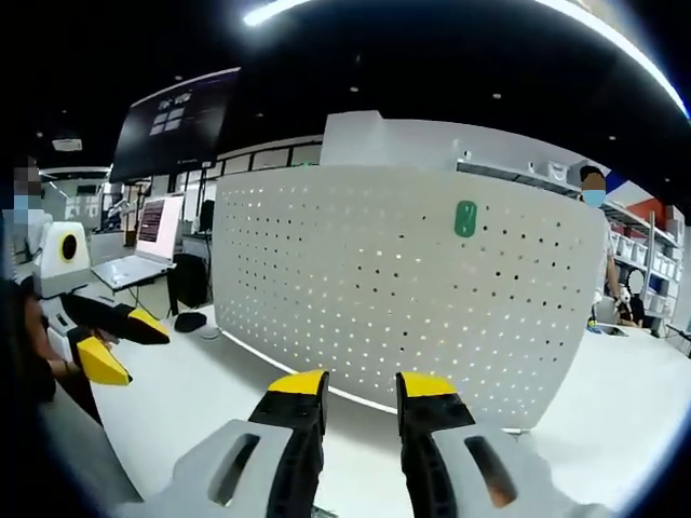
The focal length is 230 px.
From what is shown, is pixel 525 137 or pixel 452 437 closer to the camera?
pixel 452 437

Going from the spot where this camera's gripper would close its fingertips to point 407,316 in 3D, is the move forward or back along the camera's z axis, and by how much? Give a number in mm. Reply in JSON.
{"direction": "forward", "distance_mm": 163}

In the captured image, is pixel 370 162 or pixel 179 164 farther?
pixel 370 162

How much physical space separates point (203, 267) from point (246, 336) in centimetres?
235.1

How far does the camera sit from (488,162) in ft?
6.933

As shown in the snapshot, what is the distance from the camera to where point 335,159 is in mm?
2641

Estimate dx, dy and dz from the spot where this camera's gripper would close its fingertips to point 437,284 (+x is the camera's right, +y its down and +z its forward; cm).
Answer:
(8.8, -3.0, 14.2)

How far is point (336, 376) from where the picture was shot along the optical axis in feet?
1.142

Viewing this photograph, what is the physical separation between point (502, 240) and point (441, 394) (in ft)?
0.732

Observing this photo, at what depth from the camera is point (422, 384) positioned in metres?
0.088

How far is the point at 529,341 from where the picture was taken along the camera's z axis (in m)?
0.226

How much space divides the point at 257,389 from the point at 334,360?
5.82 inches

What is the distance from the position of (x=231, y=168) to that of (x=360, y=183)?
521.1 cm

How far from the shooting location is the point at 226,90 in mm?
449

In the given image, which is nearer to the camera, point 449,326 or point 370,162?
point 449,326

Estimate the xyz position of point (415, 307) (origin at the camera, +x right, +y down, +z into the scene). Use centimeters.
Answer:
(7.5, 5.5, 28.4)

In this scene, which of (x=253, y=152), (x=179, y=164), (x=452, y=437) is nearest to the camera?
(x=452, y=437)

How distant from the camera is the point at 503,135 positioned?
1.991 m

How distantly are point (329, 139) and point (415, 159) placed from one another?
1.122 m

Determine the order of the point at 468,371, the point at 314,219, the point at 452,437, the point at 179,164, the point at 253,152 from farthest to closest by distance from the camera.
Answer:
the point at 253,152, the point at 179,164, the point at 314,219, the point at 468,371, the point at 452,437

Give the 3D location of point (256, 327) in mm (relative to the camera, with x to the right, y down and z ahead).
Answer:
(-200, 126, 410)

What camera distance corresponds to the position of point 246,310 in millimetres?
416

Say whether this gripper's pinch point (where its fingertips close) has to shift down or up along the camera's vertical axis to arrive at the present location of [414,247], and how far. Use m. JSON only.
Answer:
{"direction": "up", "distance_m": 0.076}

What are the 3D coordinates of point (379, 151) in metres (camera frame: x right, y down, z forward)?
(0.265, -1.343, 2.484)

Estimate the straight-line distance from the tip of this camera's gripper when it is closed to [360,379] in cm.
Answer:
24.0

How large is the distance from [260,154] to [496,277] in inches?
186.54

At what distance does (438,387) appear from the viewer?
0.272 feet
